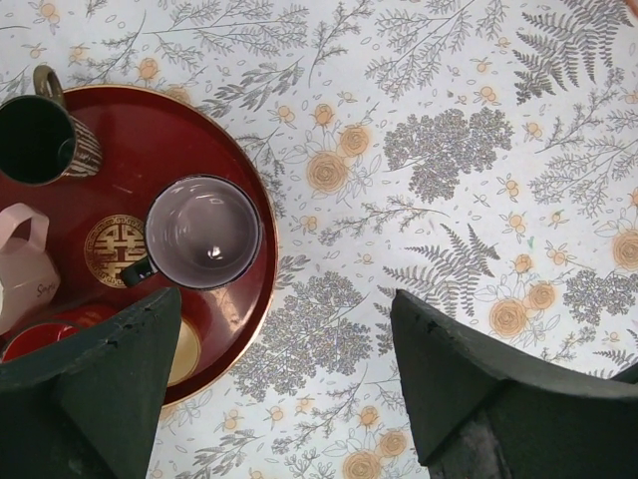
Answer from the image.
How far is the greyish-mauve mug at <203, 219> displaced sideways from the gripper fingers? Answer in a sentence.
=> The off-center distance of the greyish-mauve mug at <203, 219> from the gripper centerline is 3.1 inches left.
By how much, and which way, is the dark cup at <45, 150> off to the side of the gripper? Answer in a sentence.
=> The horizontal offset in the image from the tool tip to the dark cup at <45, 150> is 8.3 inches left.
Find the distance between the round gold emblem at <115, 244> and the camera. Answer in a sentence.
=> The estimated depth of the round gold emblem at <115, 244> from the camera is 16.2 inches.
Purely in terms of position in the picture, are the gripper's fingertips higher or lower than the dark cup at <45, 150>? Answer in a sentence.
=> In the picture, the gripper's fingertips appear lower than the dark cup at <45, 150>.
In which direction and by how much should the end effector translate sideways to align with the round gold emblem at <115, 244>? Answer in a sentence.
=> The TCP must translate sideways to align with the round gold emblem at <115, 244>, by 6.5 inches left.
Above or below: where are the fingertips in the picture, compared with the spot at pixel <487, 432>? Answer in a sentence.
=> The fingertips appear above the spot at pixel <487, 432> in the picture.
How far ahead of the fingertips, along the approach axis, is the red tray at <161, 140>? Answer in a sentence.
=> The remaining forward travel before the fingers are even with the red tray at <161, 140> is 10.1 inches.
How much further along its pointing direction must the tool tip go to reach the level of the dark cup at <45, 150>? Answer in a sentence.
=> The forward offset of the dark cup at <45, 150> from the gripper's fingertips along the tool axis is 8.6 inches.
